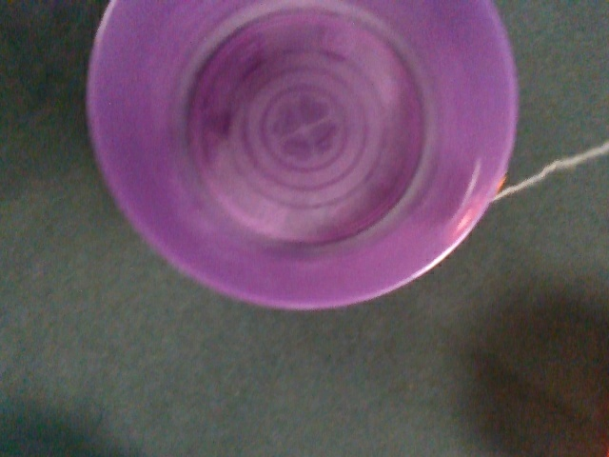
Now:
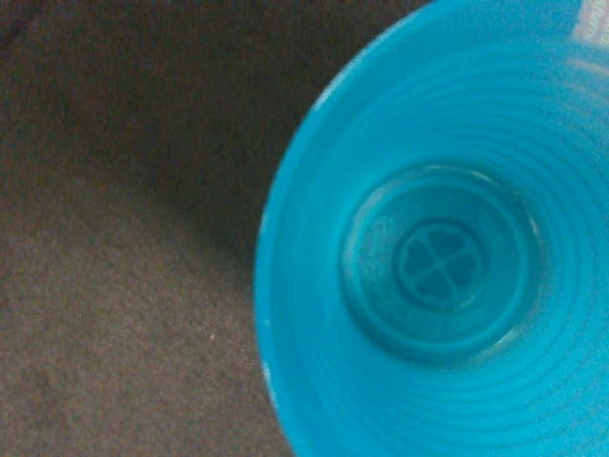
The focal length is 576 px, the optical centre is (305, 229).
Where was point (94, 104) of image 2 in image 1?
out of view
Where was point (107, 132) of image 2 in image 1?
out of view
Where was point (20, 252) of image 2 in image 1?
out of view
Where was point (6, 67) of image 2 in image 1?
out of view
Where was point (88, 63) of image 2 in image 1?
out of view
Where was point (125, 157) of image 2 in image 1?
out of view
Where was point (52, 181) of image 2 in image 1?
out of view
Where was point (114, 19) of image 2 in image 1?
out of view
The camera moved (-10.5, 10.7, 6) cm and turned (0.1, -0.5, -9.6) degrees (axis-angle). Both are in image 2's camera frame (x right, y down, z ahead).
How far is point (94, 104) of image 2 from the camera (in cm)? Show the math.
In image 1: out of view, so can't triangulate
Estimated depth ~ 15.3 cm
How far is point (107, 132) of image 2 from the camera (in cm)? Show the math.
In image 1: out of view, so can't triangulate
Estimated depth ~ 15.3 cm
